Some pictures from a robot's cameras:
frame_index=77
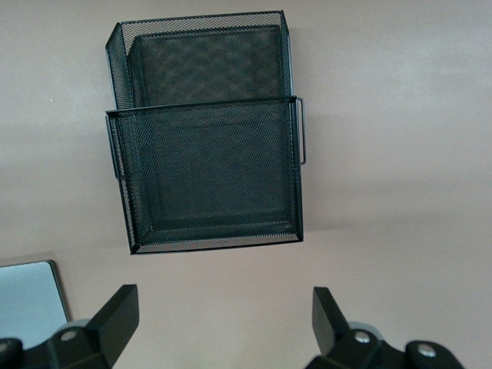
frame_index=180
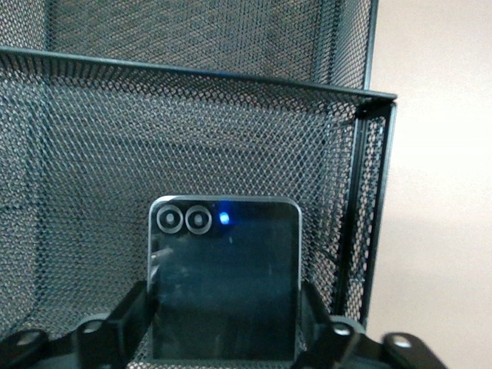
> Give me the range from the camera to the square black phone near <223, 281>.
About 141 millimetres.
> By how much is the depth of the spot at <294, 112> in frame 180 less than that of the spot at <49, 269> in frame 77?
296 millimetres.
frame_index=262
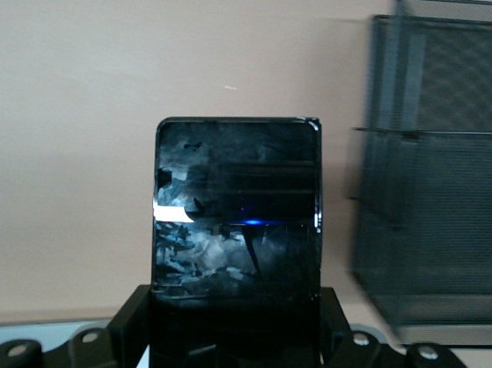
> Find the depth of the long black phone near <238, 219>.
About 144 millimetres.
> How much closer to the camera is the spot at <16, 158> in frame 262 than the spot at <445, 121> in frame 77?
120 millimetres.
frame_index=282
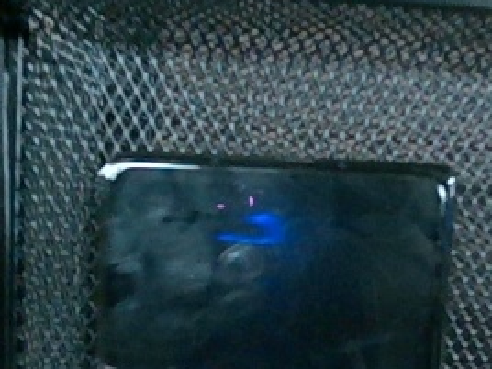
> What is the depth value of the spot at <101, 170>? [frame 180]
About 267 millimetres.
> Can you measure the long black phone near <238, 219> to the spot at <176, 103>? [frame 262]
About 300 millimetres.
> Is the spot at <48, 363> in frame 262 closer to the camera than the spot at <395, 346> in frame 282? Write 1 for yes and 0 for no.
1
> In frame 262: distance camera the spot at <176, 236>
About 146 millimetres.
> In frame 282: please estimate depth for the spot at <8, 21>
About 148 millimetres.
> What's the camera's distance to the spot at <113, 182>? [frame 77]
About 551 millimetres.
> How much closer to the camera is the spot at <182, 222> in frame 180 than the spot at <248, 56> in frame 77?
370 millimetres.
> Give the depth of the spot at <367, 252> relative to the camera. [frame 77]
About 585 millimetres.
